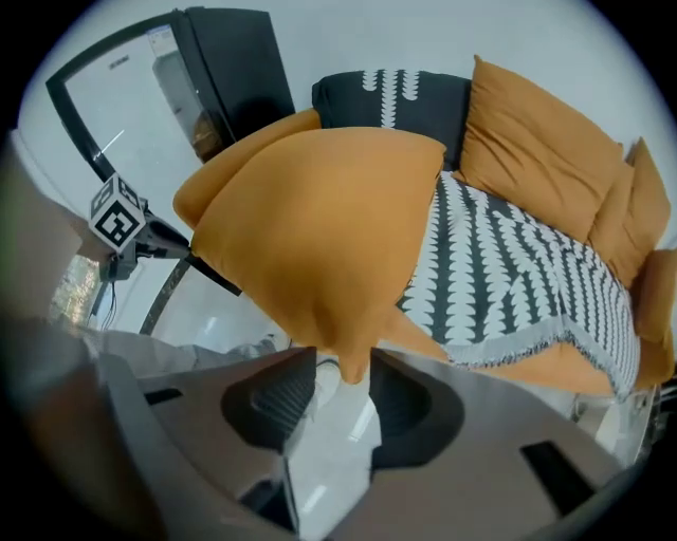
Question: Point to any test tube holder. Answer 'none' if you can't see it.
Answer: none

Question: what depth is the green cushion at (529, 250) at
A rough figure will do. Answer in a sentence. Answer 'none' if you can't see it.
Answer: none

